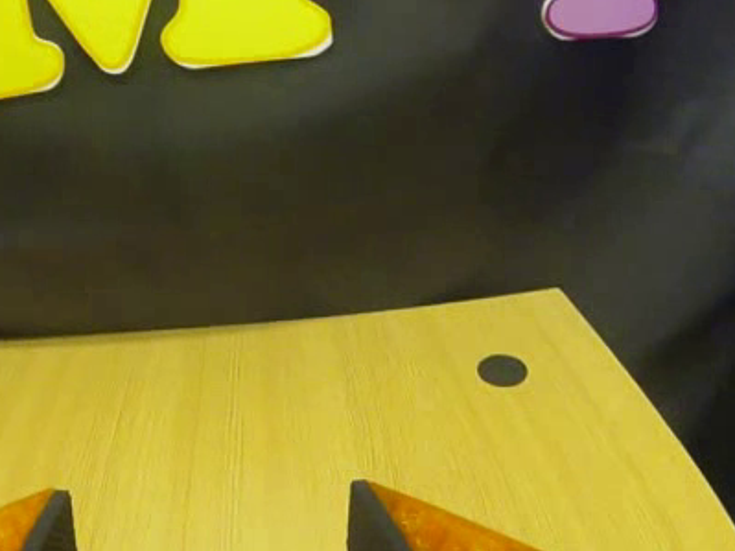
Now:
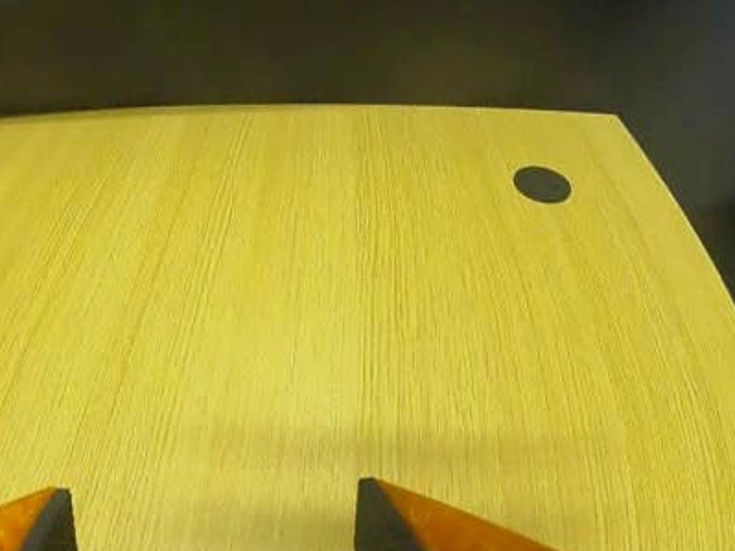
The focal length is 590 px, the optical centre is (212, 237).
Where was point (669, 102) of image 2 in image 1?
[606, 273]
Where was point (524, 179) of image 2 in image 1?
[486, 368]
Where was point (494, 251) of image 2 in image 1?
[470, 437]
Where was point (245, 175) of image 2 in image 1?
[250, 394]
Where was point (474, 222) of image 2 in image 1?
[449, 414]
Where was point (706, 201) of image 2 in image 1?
[642, 351]
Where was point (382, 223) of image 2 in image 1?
[375, 427]
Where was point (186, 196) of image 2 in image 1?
[201, 417]
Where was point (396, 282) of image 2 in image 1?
[397, 478]
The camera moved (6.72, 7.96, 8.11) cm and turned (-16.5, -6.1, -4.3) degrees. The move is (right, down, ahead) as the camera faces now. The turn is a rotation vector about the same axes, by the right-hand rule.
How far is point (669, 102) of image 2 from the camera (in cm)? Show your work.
In image 1: (606, 273)
Lens distortion: too large to triangulate
Estimated depth ≈ 48.6 cm
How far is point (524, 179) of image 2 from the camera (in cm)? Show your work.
In image 1: (486, 368)
Lens distortion: too large to triangulate
Estimated depth ≈ 49.5 cm
